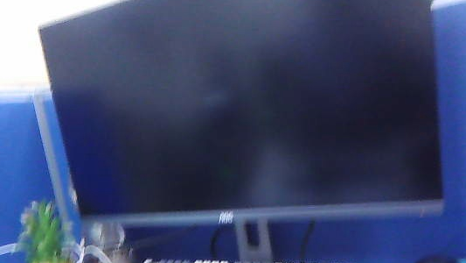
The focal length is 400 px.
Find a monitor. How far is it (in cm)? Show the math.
Position in the image: (241, 102)
Edges: (54, 103), (436, 84)
Span in pixels = √((436 − 54)² + (103 − 84)²) = 382 px
Physical span ≈ 60.9 cm
Depth = focal length × physical span / span in pixels = 400 × 60.9 / 382 = 63.8 cm
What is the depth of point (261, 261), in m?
0.74
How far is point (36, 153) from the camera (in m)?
0.95
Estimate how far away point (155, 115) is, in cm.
64.3
